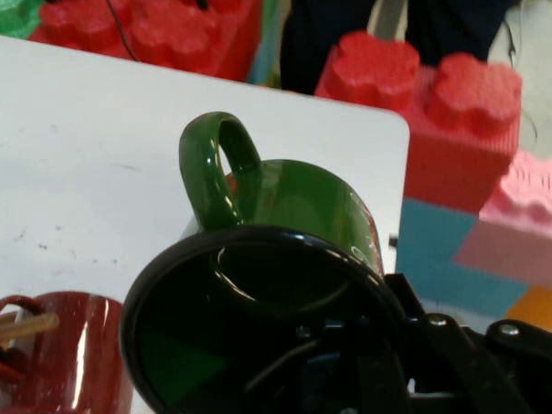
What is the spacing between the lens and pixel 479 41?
0.893m

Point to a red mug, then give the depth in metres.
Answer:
(58, 357), 0.358 metres

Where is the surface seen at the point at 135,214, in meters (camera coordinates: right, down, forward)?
(-0.146, 0.008, 0.579)

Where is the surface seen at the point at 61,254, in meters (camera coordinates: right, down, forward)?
(-0.209, 0.047, 0.546)

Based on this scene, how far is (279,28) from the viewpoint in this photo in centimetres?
129.3

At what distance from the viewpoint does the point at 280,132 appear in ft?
2.178

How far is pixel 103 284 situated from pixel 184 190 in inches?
5.27

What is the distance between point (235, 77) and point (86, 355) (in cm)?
68.5

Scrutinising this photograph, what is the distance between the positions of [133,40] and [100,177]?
32.3cm

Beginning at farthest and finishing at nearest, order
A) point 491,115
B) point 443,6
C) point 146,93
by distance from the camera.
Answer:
point 443,6 > point 491,115 > point 146,93

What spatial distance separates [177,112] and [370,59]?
1.025 feet

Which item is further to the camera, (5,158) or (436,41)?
(436,41)

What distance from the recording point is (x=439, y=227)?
3.134 feet

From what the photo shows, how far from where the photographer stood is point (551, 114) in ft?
5.110

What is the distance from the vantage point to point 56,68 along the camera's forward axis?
0.710 m

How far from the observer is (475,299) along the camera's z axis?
1096 mm

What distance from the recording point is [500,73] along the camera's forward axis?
81.5 cm

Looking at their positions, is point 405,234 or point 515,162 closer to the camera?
point 515,162
